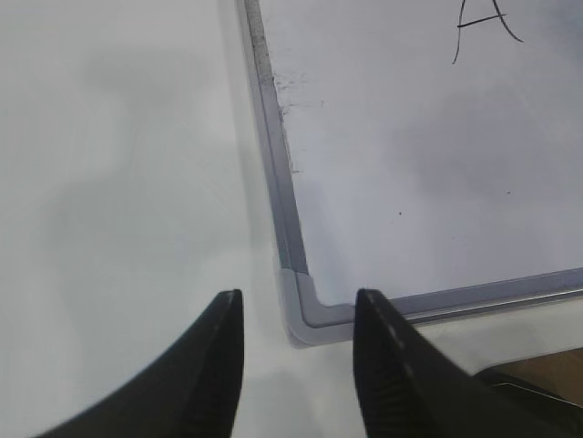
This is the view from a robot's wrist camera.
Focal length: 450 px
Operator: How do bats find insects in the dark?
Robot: Many bats use echolocation, making high-pitched calls and listening for the echoes.
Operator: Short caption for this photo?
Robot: Gripper above a framed whiteboard
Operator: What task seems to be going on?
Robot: It may be writing on or wiping a marked board, but the photo doesn't make it clear.
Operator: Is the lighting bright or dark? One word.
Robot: Bright
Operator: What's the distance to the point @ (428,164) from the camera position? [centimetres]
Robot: 31.3
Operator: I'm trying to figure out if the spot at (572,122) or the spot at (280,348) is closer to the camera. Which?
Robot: spot at (280,348)
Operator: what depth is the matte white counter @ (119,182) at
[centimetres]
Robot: 30.7
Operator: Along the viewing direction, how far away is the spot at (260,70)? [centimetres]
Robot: 34.1
